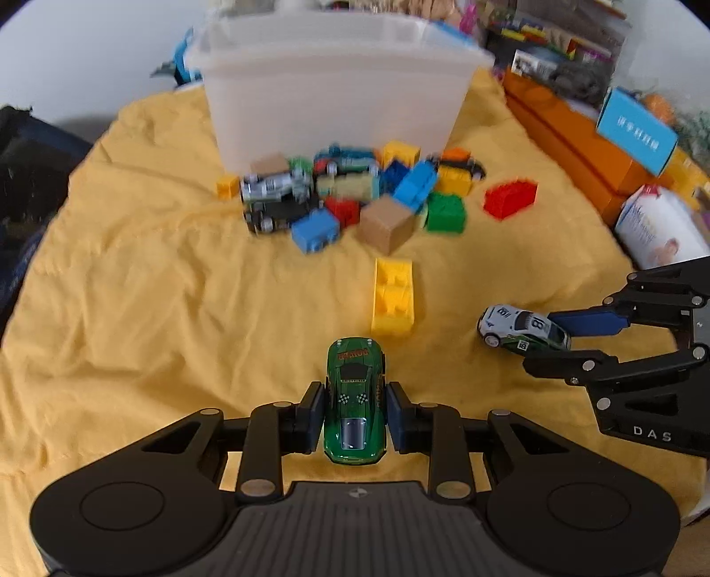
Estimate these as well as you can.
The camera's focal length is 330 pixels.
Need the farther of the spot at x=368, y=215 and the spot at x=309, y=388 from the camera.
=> The spot at x=368, y=215.
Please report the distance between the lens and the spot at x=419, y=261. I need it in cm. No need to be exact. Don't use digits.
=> Twenty-five centimetres.
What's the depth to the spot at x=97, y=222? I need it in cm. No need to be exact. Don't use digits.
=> Twenty-four centimetres.
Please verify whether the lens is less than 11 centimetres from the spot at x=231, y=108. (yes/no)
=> No.
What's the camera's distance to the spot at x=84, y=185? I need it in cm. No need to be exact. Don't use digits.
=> Twenty-six centimetres.
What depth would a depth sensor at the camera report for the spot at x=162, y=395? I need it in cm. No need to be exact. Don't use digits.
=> Sixteen centimetres.
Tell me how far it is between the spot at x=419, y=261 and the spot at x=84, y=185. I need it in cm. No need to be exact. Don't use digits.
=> Thirty-eight centimetres.
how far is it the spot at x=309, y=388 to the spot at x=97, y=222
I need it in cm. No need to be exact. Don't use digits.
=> Twenty-eight centimetres.
